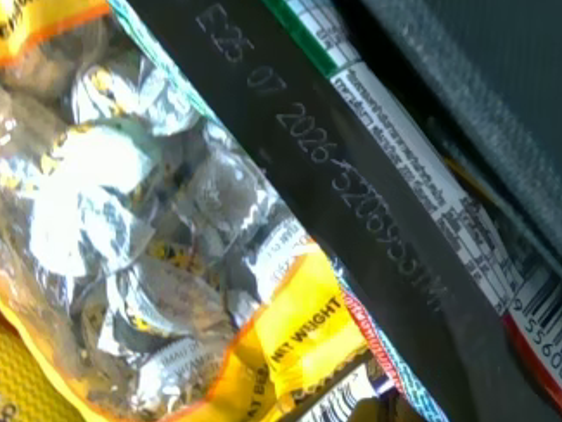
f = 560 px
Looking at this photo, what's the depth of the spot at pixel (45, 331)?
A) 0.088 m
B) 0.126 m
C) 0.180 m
B)
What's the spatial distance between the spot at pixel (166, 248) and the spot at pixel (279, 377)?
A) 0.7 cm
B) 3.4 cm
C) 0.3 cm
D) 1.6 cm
B)
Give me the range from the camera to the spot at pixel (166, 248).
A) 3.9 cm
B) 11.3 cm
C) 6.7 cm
B)
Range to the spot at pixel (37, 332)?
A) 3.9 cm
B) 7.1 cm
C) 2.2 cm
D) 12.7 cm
D)
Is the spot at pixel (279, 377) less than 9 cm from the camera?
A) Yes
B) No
B)
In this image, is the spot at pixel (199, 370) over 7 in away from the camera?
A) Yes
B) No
B)
